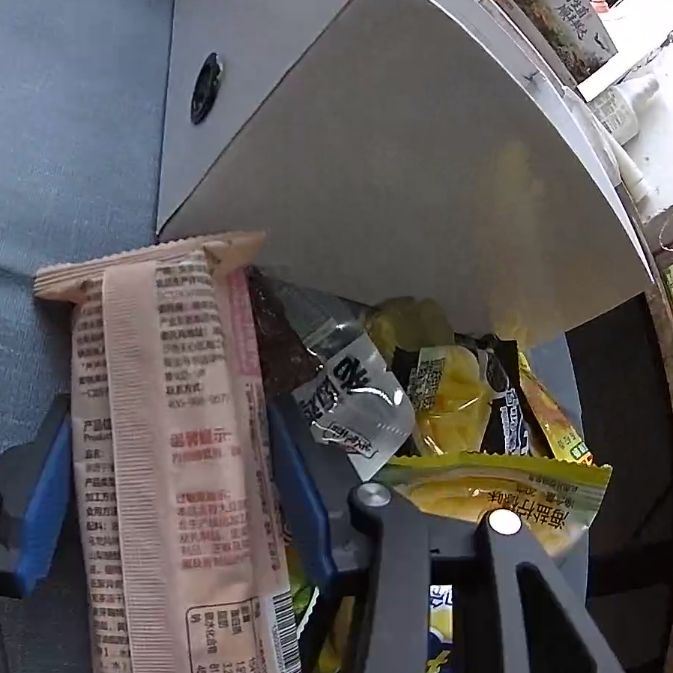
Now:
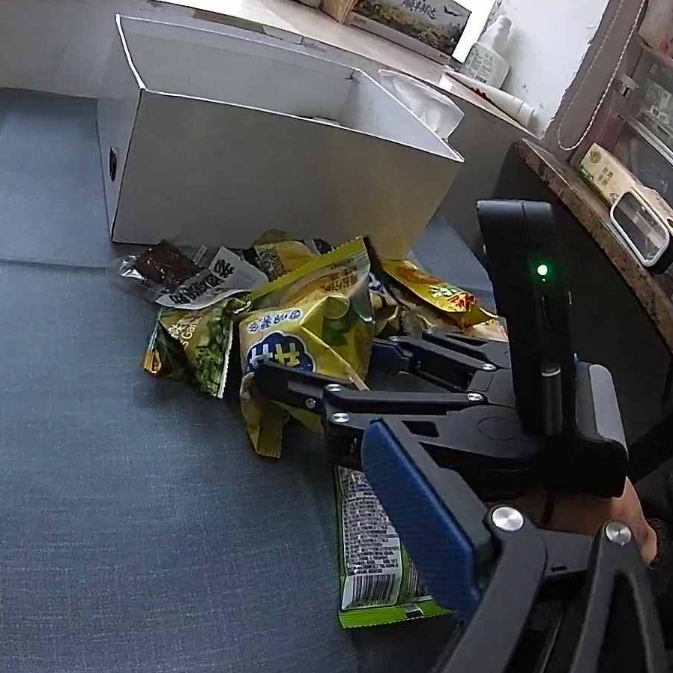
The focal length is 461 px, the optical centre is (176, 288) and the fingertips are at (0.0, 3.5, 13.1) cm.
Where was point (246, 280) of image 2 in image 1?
[381, 411]
